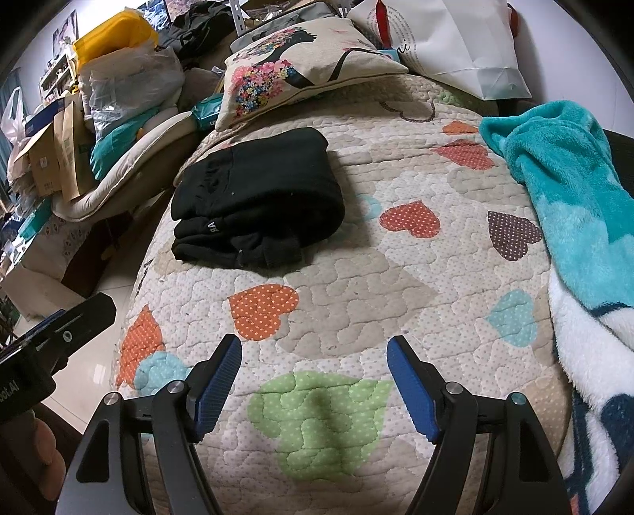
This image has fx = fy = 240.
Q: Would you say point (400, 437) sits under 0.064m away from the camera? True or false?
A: false
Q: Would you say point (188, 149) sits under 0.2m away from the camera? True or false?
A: false
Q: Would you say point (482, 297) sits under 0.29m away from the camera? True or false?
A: true
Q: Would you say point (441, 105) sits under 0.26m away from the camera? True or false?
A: false
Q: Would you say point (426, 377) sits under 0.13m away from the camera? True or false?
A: true
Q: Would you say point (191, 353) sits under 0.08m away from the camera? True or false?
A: false
